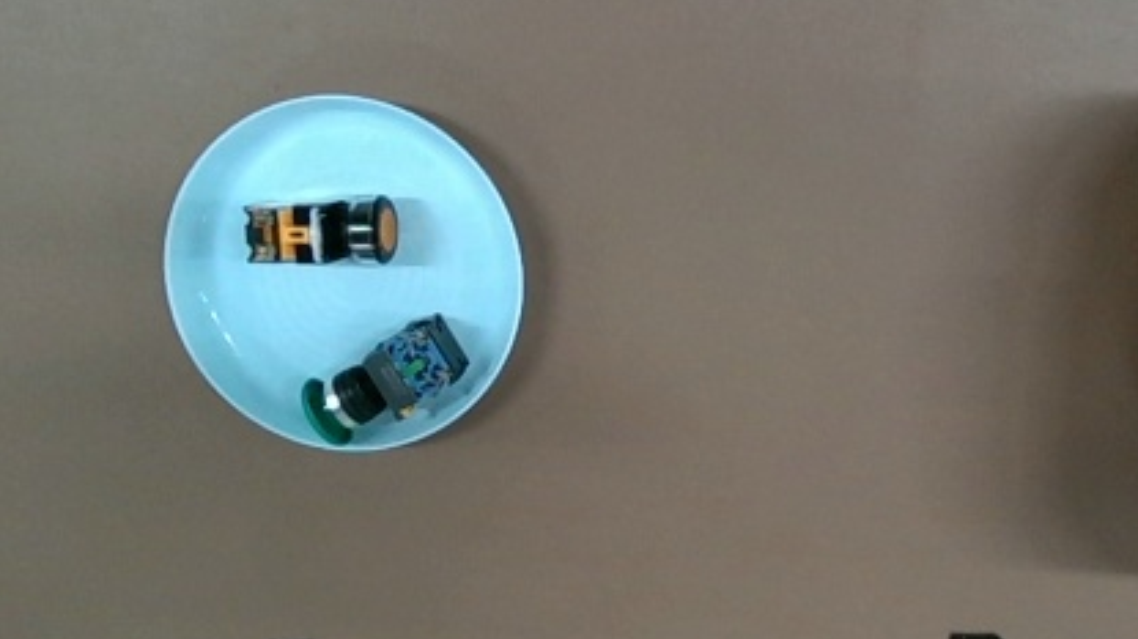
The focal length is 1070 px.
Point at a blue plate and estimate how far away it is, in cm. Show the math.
Pixel: (218, 319)
Edges: (165, 274), (525, 274)
Apparent size = 525 - 165 = 360 px
True size ≈ 18.8 cm
Distance from the camera = focal length × true size / apparent size = 1070 × 18.8 / 360 = 55.9 cm
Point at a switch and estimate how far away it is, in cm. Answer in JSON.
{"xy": [324, 228], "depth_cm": 51.8}
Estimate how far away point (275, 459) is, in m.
0.581
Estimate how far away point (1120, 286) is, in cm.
54.7
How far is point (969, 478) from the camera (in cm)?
56.8
